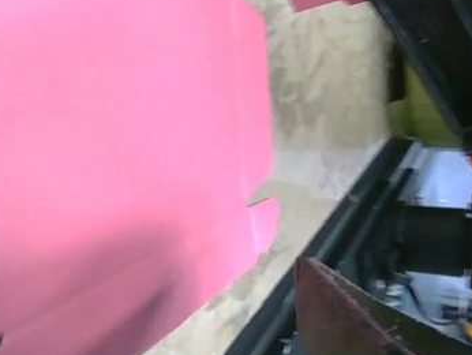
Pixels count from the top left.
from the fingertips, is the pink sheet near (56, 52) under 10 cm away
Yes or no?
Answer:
yes
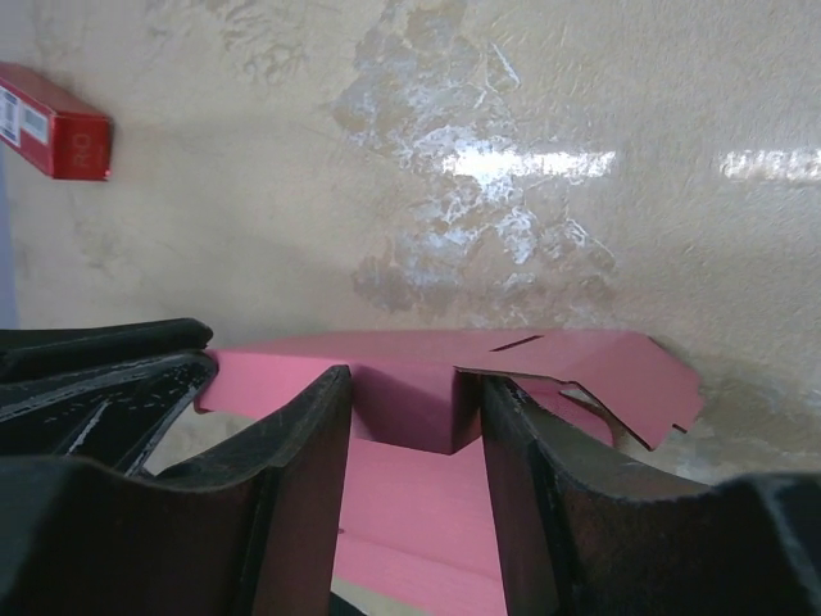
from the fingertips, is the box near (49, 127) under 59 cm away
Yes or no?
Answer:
yes
